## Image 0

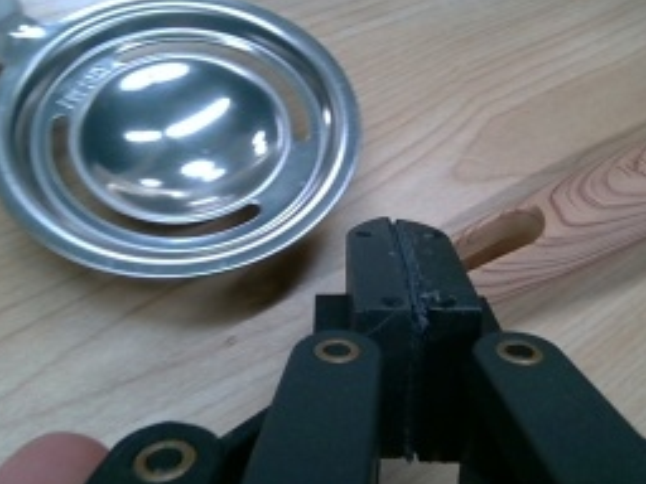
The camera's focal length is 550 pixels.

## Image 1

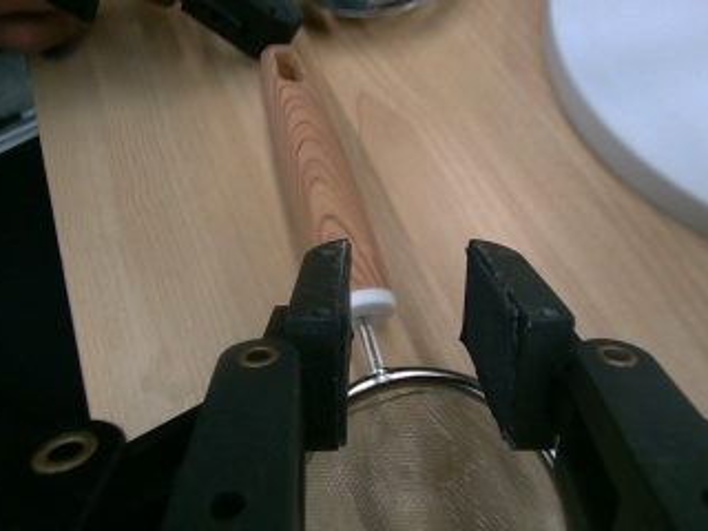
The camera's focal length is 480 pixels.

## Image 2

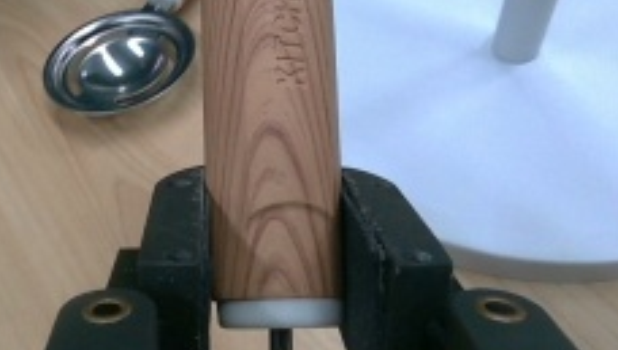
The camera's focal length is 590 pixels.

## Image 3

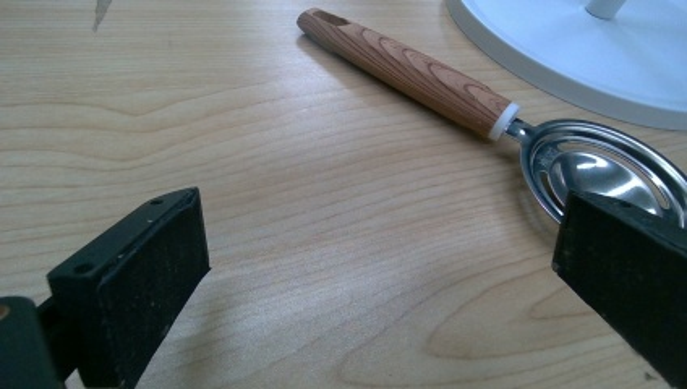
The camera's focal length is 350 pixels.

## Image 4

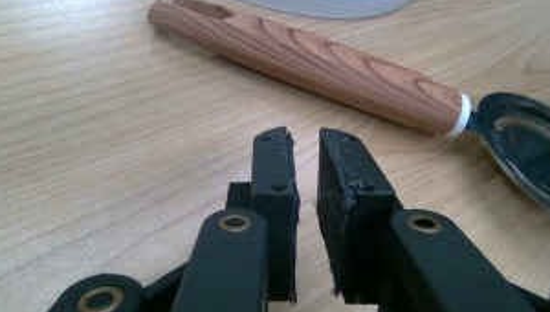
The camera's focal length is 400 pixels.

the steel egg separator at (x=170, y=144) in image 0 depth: 11 cm
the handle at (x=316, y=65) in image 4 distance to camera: 15 cm
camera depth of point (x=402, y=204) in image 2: 9 cm
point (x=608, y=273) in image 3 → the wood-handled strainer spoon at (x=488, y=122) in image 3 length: 9 cm
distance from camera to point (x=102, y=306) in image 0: 10 cm
